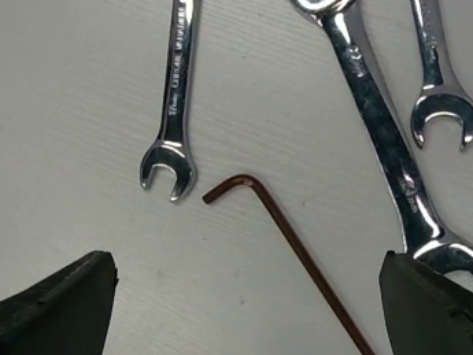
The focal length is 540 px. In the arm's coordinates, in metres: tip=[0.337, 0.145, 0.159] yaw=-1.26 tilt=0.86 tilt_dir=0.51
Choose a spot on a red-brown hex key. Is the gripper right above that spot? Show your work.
Red-brown hex key: at (241, 180)
Spot straight below the gripper: (314, 219)
Offset right in the picture ≈ -0.040 m
Offset up in the picture ≈ 0.022 m
Picture right, in the arm's axes = (cos(yaw), sin(yaw)) = (cos(-1.26), sin(-1.26)) = (0.306, -0.952)
Picture up, in the arm's axes = (-sin(yaw), cos(yaw)) = (0.952, 0.306)
Move = offset right · picture right + offset up · picture up = -0.040 · (0.306, -0.952) + 0.022 · (0.952, 0.306) = (0.009, 0.045) m
New position = tip + move = (0.337, 0.145) + (0.009, 0.045) = (0.346, 0.190) m
Length of the move = √(0.009² + 0.045²) = 0.046 m
Lined up (within 0.02 m)? 0.046 ≥ 0.02, so no
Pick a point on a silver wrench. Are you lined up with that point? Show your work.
Silver wrench: at (443, 91)
Spot straight below the gripper: (314, 219)
Offset right in the picture ≈ 0.069 m
Offset up in the picture ≈ 0.068 m
Picture right, in the arm's axes = (cos(yaw), sin(yaw)) = (cos(-1.26), sin(-1.26)) = (0.306, -0.952)
Picture up, in the arm's axes = (-sin(yaw), cos(yaw)) = (0.952, 0.306)
Move = offset right · picture right + offset up · picture up = 0.069 · (0.306, -0.952) + 0.068 · (0.952, 0.306) = (0.086, -0.045) m
New position = tip + move = (0.337, 0.145) + (0.086, -0.045) = (0.423, 0.100) m
Length of the move = √(0.086² + (-0.045)²) = 0.097 m
Lined up (within 0.02 m)? 0.097 ≥ 0.02, so no
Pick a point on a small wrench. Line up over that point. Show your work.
Small wrench: at (329, 2)
Spot straight below the gripper: (314, 219)
Offset right in the picture ≈ 0.010 m
Offset up in the picture ≈ 0.119 m
Picture right, in the arm's axes = (cos(yaw), sin(yaw)) = (cos(-1.26), sin(-1.26)) = (0.306, -0.952)
Picture up, in the arm's axes = (-sin(yaw), cos(yaw)) = (0.952, 0.306)
Move = offset right · picture right + offset up · picture up = 0.010 · (0.306, -0.952) + 0.119 · (0.952, 0.306) = (0.116, 0.027) m
New position = tip + move = (0.337, 0.145) + (0.116, 0.027) = (0.453, 0.172) m
Length of the move = √(0.116² + 0.027²) = 0.119 m
Lined up before moving (within 0.02 m)? 0.119 ≥ 0.02, so no
